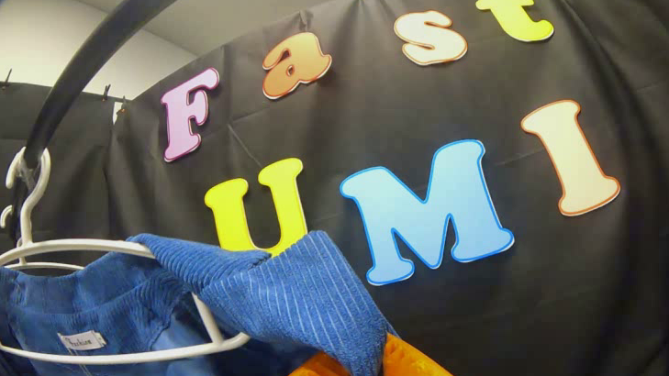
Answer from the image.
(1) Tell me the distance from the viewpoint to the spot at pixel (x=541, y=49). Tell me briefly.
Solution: The camera is 23.4 inches from the spot at pixel (x=541, y=49).
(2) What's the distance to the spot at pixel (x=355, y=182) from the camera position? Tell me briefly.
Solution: Roughly 28.9 inches.
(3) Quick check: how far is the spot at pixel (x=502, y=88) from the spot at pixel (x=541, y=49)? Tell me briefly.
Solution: About 8.7 inches.
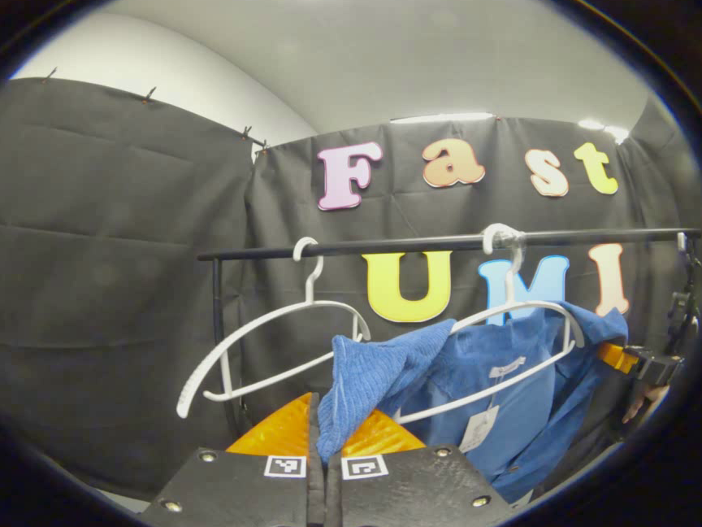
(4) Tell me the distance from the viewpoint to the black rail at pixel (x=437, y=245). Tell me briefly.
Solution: The camera is 11.4 inches from the black rail at pixel (x=437, y=245).
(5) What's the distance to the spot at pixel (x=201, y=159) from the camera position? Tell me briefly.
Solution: Roughly 36.2 inches.
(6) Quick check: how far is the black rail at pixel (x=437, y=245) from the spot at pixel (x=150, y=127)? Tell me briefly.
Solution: About 46.6 inches.
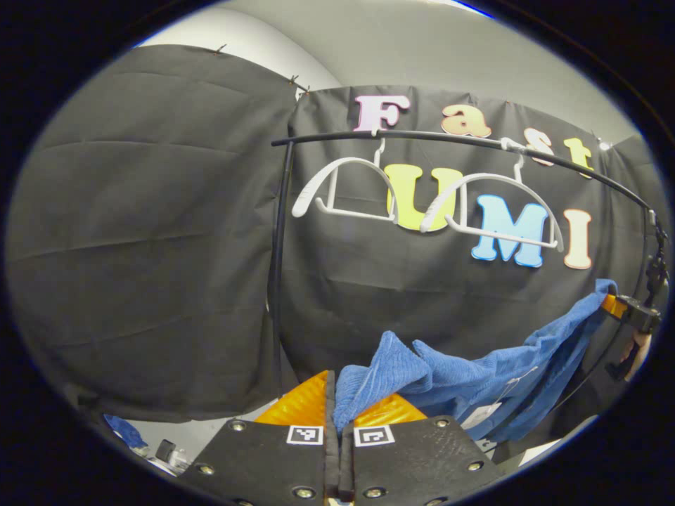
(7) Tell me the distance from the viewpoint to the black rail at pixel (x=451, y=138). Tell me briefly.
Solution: The camera is 12.0 inches from the black rail at pixel (x=451, y=138).
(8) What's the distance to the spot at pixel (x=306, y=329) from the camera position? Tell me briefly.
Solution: Roughly 39.8 inches.
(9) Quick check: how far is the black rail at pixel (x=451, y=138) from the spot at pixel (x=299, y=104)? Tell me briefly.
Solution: About 43.4 inches.
